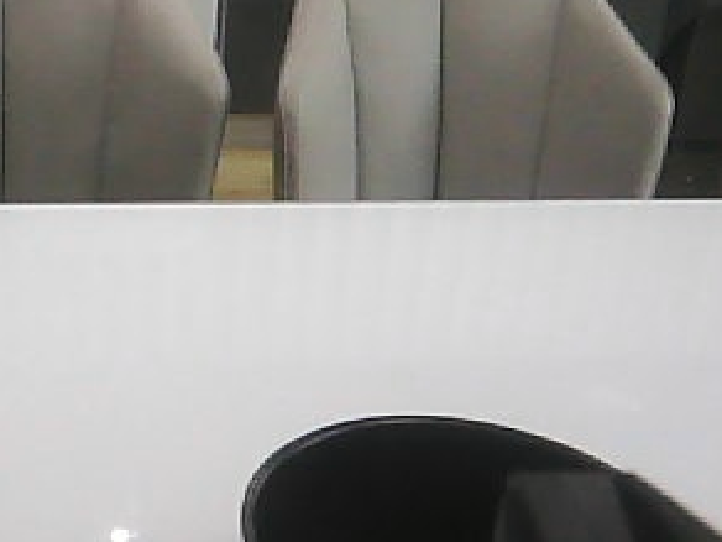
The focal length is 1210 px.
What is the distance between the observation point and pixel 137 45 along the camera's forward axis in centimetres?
136.7

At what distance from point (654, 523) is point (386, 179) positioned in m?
1.41

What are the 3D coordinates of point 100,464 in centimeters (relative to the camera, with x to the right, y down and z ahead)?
(-13.6, 10.1, 62.3)

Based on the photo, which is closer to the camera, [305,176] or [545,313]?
[545,313]

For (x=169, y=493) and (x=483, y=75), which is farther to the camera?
(x=483, y=75)

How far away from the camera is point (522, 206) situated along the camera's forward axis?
1075 millimetres

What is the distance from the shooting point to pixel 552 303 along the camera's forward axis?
0.89 meters

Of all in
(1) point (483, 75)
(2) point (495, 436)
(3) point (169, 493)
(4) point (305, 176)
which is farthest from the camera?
(1) point (483, 75)

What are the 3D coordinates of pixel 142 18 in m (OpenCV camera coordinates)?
(-0.249, -0.289, 1.365)

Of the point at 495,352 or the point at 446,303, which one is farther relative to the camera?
the point at 446,303

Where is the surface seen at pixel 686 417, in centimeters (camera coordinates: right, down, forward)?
(19.0, 8.6, 75.7)

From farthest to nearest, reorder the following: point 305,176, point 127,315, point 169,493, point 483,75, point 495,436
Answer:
1. point 483,75
2. point 305,176
3. point 127,315
4. point 169,493
5. point 495,436

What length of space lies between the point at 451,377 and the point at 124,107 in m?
0.74

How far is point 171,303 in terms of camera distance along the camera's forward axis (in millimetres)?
814

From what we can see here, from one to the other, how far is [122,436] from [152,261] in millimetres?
248

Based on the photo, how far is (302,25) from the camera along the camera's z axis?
1.40 meters

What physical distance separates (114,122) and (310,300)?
627 mm

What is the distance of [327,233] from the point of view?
0.97 meters

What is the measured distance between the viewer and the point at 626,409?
754 millimetres

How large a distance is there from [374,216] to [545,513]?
2.997 ft

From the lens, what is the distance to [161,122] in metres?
1.37

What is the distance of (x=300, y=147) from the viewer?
53.86 inches

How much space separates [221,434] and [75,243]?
28.3 centimetres
